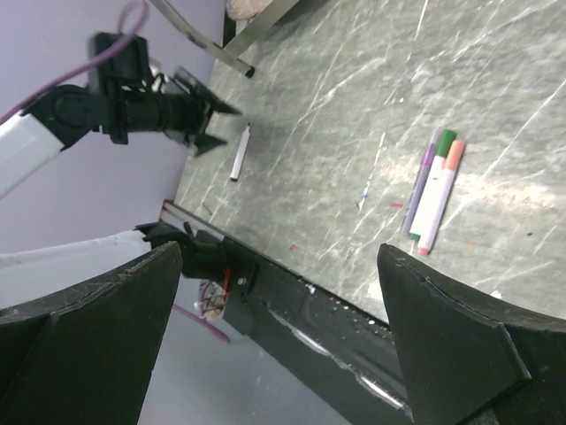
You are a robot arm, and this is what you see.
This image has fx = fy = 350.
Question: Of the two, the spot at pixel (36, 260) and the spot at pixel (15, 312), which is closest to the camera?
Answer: the spot at pixel (15, 312)

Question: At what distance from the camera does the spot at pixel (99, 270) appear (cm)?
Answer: roughly 46.2 centimetres

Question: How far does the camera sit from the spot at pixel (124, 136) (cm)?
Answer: roughly 44.9 centimetres

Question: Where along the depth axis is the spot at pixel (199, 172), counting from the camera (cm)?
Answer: roughly 74.7 centimetres

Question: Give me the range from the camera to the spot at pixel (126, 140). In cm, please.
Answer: roughly 45.4 centimetres

